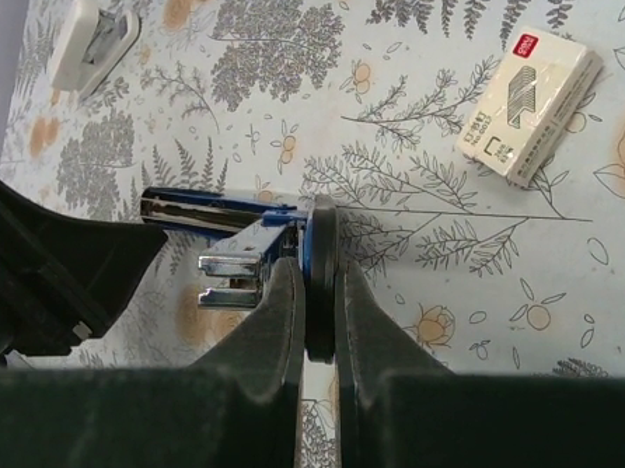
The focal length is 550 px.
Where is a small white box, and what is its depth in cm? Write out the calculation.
Location: (545, 74)
Edges: (489, 167), (566, 39)
Span in pixels = sqrt((566 - 489)^2 + (167 - 39)^2) = 149 px
Real span ≈ 5.3 cm
Distance = focal length * real span / span in pixels = 550 * 5.3 / 149 = 19.6 cm
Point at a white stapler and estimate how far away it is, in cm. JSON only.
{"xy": [97, 37], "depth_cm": 45.4}
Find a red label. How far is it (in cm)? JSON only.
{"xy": [527, 42], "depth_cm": 20.8}
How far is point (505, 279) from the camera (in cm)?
22.1
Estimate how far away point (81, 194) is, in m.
0.503
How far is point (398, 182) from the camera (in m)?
0.262
